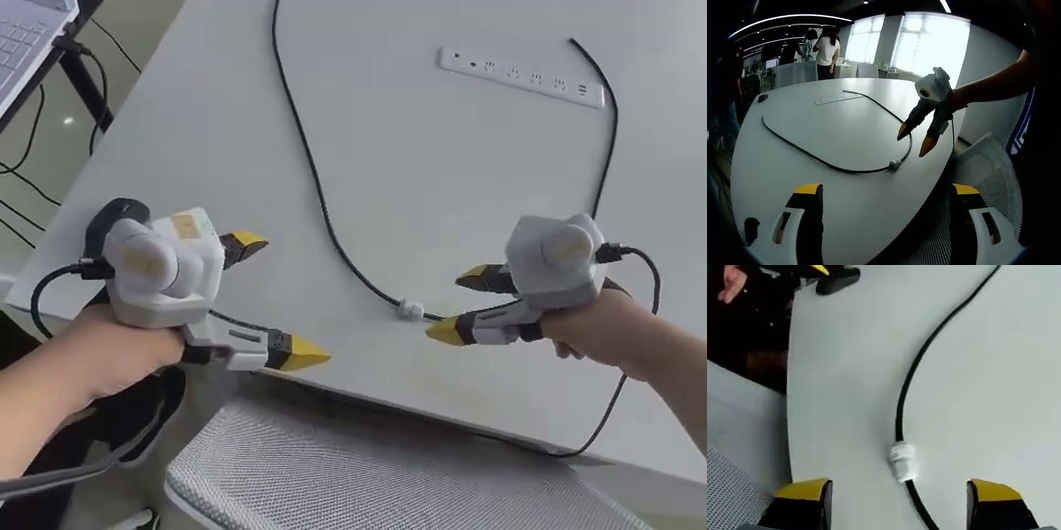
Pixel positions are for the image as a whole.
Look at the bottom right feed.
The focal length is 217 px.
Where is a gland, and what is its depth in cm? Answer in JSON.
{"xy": [904, 460], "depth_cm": 16.0}
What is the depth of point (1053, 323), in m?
0.23
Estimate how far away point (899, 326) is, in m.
0.29
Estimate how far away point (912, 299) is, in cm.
32.2
